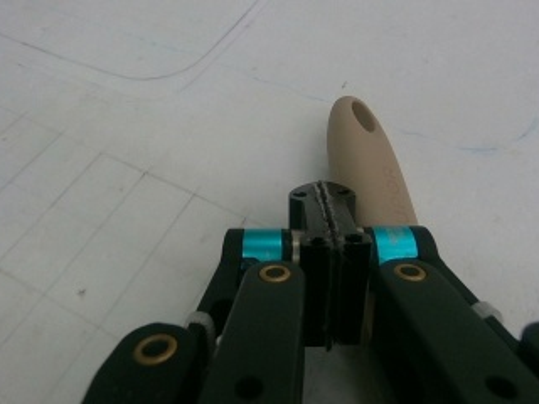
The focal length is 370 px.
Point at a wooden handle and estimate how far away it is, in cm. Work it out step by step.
Pixel: (364, 165)
Opposite edges: (333, 177), (394, 154)
Span in the image = √((394 - 333)² + (177 - 154)²) = 65 px
Actual span ≈ 1.8 cm
Distance from the camera = focal length × actual span / span in the image = 370 × 1.8 / 65 = 10.2 cm
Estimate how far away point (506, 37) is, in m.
0.168
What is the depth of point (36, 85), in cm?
14.7
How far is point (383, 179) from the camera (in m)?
0.093
